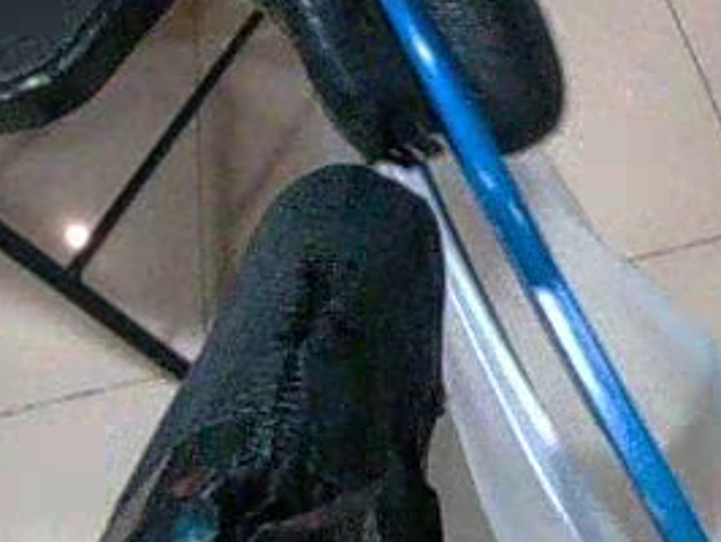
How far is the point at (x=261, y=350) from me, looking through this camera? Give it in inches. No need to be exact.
Approximately 3 in.
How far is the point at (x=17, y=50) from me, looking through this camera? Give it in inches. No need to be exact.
Approximately 32 in.
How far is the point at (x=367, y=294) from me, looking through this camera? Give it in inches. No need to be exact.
Approximately 3 in.
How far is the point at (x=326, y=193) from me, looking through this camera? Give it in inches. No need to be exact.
Approximately 4 in.
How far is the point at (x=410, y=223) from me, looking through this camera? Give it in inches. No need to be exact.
Approximately 4 in.
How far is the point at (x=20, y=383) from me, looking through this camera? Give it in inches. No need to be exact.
Approximately 44 in.
